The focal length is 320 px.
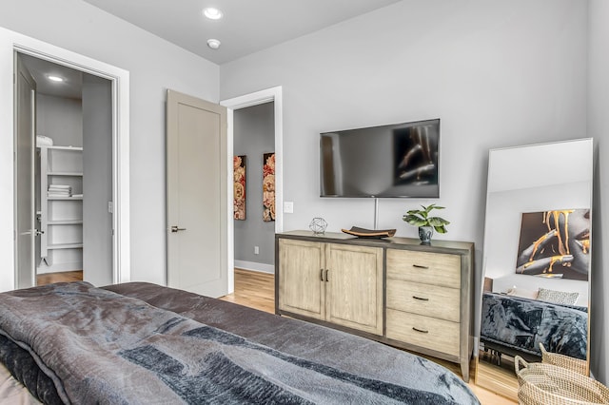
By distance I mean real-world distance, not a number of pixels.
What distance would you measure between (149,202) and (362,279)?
7.35 ft

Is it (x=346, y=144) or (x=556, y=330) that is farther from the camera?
(x=346, y=144)

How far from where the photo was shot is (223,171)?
13.0ft

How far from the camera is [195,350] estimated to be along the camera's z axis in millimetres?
880

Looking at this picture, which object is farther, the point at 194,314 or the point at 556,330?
the point at 556,330

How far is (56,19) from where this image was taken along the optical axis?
258cm

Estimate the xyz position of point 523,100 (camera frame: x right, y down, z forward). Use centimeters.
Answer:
(156, -73, 231)

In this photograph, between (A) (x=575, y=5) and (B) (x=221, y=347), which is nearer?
(B) (x=221, y=347)

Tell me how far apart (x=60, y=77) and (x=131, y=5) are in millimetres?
2461

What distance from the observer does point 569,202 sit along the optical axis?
1.93 metres

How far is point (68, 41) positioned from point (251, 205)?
3.37 m

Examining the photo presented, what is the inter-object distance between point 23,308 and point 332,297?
2013 millimetres

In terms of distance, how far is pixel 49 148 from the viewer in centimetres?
514

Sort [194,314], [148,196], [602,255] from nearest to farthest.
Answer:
[194,314] → [602,255] → [148,196]

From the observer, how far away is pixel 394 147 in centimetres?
270

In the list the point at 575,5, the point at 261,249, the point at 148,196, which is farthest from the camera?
the point at 261,249

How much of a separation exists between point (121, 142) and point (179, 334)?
8.40 ft

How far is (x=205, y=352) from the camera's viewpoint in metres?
0.87

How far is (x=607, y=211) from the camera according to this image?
5.63 feet

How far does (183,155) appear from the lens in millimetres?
3484

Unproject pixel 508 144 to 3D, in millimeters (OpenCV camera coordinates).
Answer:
(1480, -424, 2352)

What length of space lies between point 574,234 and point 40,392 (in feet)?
8.20

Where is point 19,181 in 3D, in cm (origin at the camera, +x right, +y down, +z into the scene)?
(-216, -16, 246)
